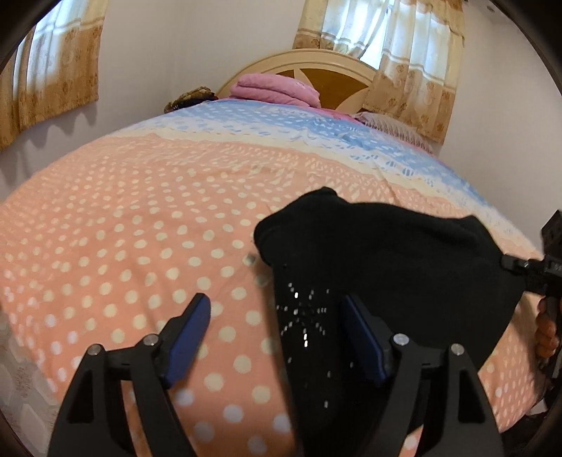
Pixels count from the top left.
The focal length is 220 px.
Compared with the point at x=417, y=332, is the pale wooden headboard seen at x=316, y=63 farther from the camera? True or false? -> True
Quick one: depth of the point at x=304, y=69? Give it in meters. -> 1.304 meters
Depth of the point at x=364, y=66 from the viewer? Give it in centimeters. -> 118.0 centimeters
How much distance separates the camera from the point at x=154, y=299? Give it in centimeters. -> 11.8 centimeters
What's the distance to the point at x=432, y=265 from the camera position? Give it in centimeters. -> 12.6 centimeters
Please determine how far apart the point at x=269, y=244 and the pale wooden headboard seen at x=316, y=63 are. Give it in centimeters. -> 182.2 centimeters
